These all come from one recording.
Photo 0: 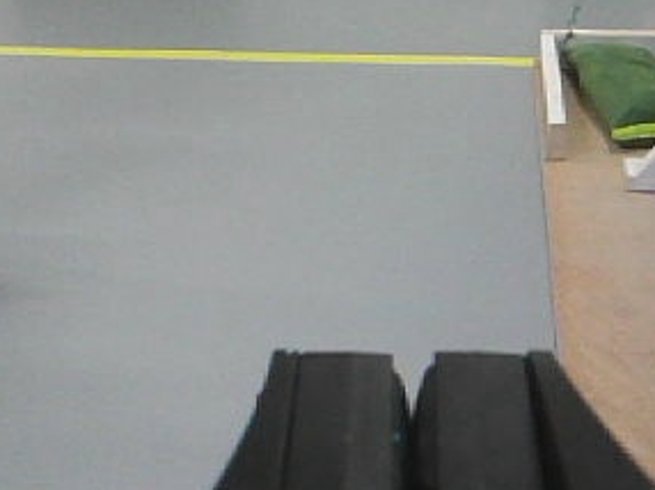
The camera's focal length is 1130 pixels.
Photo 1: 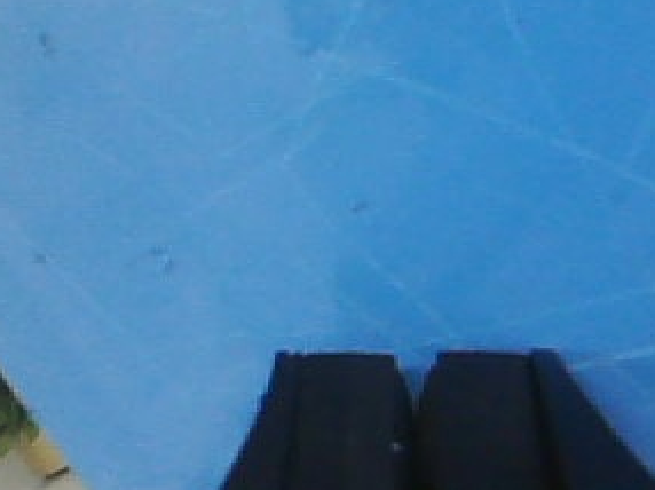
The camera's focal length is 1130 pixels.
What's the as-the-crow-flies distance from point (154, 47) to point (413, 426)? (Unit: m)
0.05
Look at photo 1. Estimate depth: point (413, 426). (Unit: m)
0.11
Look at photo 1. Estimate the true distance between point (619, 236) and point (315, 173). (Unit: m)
0.03
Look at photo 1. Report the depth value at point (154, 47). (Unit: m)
0.12
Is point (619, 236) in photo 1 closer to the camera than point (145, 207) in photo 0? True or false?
true
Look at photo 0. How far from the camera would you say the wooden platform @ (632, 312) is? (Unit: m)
1.73
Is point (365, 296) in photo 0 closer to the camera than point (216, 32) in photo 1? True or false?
false
